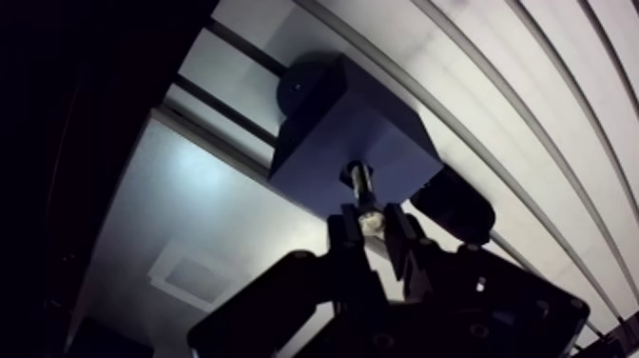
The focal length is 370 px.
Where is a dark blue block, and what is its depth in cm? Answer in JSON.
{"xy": [351, 123], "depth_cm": 19.1}
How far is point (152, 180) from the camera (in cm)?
29.1
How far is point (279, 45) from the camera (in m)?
0.235
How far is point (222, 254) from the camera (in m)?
0.341
